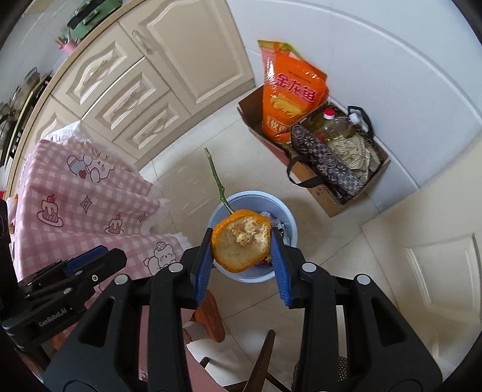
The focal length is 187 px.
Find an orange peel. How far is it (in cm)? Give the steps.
Pixel: (241, 243)
Opposite edges: (213, 257), (271, 223)
Size in pixels = sqrt((271 - 213)^2 + (257 - 223)^2) = 67 px
Physical size ≈ 4.1 cm
Depth = focal length * physical size / size in pixels = 187 * 4.1 / 67 = 11.4 cm
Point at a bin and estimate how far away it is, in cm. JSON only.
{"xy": [288, 220], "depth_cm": 47.7}
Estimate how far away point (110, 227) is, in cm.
29.8
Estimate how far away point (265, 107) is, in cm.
66.8
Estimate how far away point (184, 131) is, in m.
1.010
